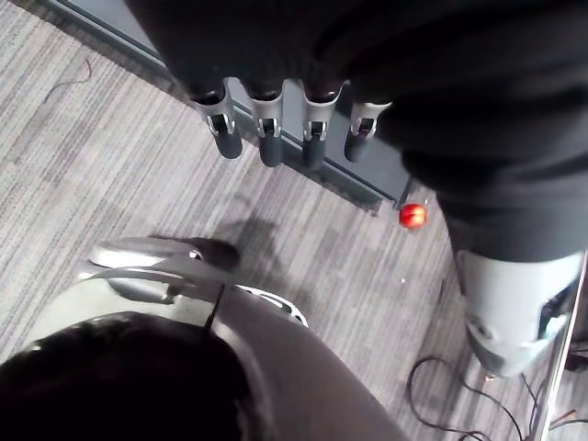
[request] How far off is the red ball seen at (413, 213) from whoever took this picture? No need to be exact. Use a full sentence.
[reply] The red ball seen at (413, 213) sits 61 centimetres from the camera.
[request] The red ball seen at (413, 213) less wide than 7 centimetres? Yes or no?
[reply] yes
